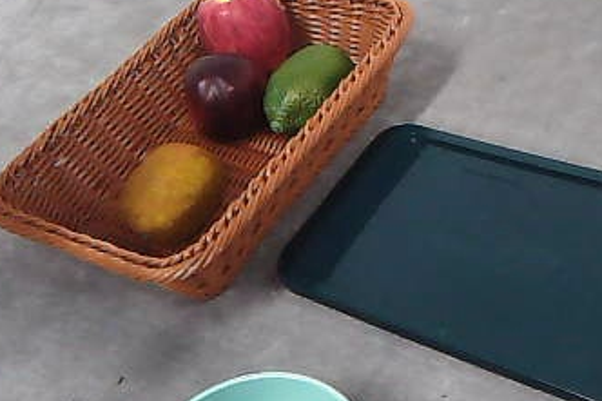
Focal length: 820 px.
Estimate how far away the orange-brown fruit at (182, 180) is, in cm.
54.4
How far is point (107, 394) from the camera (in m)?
0.487
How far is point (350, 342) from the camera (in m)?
0.481
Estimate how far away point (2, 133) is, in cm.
69.0
